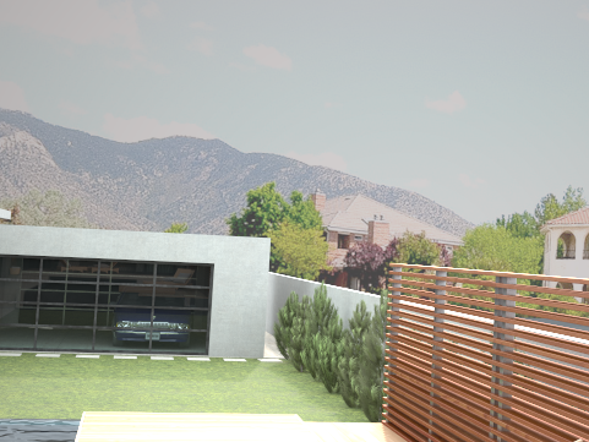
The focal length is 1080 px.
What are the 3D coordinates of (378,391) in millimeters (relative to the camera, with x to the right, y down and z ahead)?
(1215, 2421, 15523)

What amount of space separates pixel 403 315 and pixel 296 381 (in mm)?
10091

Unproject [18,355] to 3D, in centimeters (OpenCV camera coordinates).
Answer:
(-582, 285, 2395)

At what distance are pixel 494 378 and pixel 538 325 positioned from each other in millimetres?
1102

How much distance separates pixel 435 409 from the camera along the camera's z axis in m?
9.89

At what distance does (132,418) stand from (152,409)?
6.56 metres

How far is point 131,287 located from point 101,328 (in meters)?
1.13

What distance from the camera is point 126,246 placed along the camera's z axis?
25150mm

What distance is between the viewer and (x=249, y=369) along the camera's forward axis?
2301cm

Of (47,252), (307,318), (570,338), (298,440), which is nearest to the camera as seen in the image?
(298,440)

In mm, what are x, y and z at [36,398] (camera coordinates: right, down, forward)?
(-3952, 2726, 17380)

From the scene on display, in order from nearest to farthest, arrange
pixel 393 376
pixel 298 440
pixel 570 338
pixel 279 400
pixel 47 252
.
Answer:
pixel 298 440
pixel 570 338
pixel 393 376
pixel 279 400
pixel 47 252

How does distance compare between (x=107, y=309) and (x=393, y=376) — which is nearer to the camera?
(x=393, y=376)

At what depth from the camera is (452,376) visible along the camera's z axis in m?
9.51

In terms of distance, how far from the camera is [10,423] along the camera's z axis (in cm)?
1118

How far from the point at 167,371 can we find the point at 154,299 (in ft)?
12.1

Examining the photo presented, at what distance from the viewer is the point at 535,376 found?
7461 millimetres

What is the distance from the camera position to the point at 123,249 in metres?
25.1

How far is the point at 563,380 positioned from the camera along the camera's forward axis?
7.19 m

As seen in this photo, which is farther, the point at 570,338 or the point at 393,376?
the point at 393,376

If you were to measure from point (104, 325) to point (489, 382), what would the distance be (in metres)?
17.8

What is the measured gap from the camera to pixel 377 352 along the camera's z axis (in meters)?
15.6
